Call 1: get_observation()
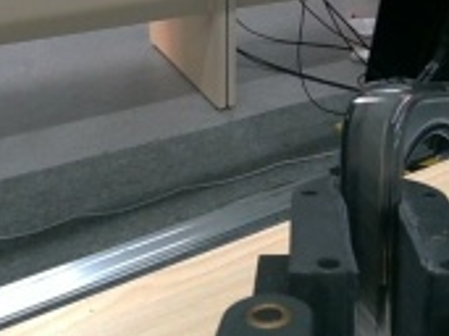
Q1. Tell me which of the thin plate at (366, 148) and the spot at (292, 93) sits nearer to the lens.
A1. thin plate at (366, 148)

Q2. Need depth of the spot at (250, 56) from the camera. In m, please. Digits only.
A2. 2.17

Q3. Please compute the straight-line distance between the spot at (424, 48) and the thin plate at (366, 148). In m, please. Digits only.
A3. 1.56

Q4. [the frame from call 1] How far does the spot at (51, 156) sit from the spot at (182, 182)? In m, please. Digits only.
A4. 0.39

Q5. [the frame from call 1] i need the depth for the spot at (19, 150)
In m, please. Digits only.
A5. 1.70

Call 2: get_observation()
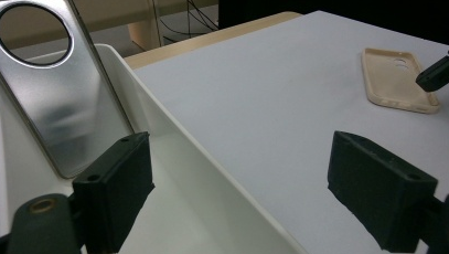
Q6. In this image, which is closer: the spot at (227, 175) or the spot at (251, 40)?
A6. spot at (227, 175)

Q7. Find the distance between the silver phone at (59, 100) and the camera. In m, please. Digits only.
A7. 0.22

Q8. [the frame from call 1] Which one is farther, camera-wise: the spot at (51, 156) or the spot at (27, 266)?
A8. spot at (51, 156)

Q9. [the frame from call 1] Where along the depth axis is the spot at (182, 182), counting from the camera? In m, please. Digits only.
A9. 1.57

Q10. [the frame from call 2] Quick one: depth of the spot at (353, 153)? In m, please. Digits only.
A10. 0.09

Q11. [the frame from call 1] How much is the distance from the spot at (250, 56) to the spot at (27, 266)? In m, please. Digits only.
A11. 1.17

